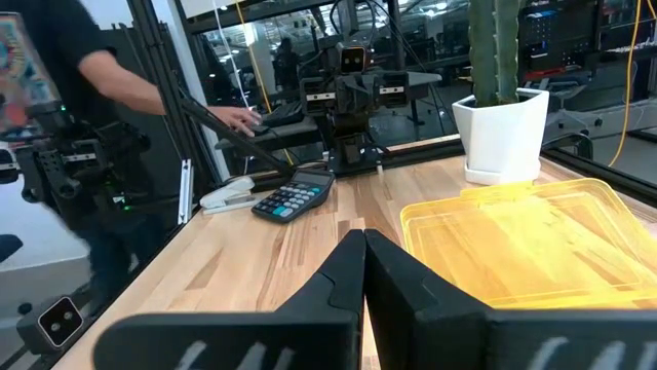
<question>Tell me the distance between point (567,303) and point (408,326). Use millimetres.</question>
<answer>317</answer>
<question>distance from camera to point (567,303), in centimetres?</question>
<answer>29.8</answer>
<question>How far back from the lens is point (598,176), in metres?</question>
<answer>0.506</answer>
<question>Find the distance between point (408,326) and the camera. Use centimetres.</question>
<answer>6.3</answer>
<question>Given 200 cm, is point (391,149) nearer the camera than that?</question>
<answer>Yes</answer>
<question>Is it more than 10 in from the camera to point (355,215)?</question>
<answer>Yes</answer>
